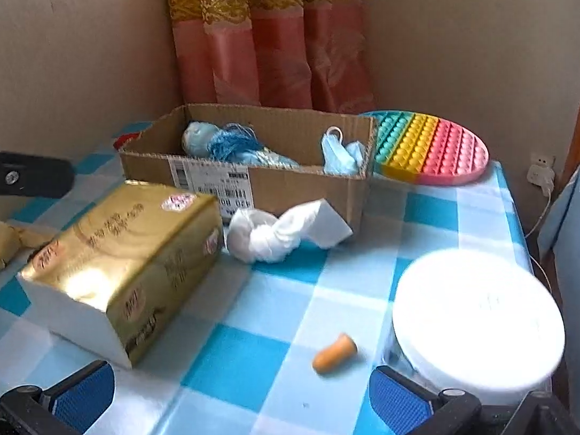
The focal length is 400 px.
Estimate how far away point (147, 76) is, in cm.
61.6
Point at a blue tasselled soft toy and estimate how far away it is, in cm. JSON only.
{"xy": [225, 143], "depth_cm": 39.3}
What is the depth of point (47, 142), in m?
0.465
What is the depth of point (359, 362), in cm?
24.3
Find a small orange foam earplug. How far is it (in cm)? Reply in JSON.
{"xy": [335, 354], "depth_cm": 23.6}
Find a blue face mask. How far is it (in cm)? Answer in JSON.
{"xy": [342, 154], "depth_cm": 31.8}
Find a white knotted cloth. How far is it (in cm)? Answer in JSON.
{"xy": [273, 234], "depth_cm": 30.2}
